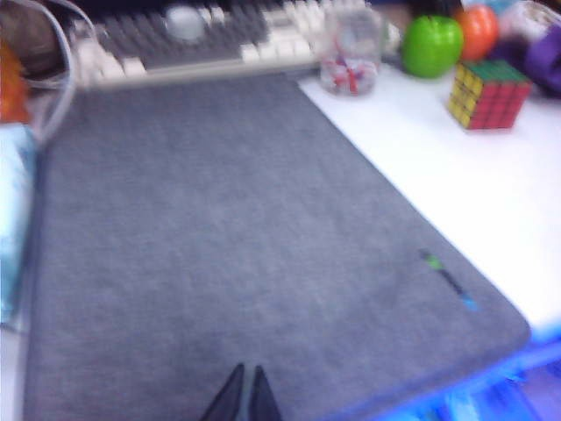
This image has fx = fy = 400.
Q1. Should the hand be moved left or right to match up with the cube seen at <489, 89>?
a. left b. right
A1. b

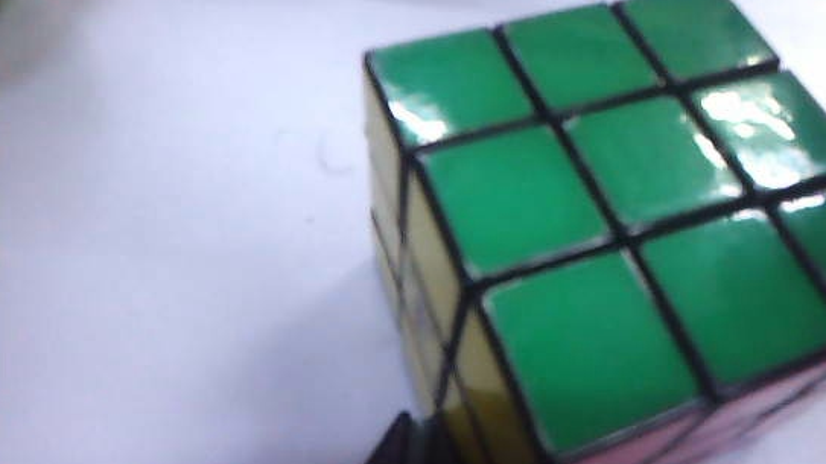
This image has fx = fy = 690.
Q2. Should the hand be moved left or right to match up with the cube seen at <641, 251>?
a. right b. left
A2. a

